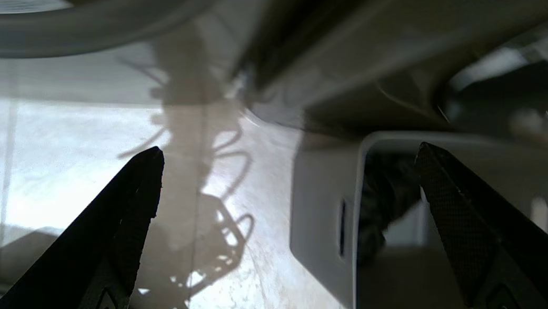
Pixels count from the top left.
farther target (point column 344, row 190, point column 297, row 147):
point column 297, row 147
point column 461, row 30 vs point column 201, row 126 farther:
point column 201, row 126
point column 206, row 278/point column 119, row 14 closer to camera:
point column 119, row 14
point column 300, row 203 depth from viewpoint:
66.0 cm
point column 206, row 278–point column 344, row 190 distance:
37.1 cm
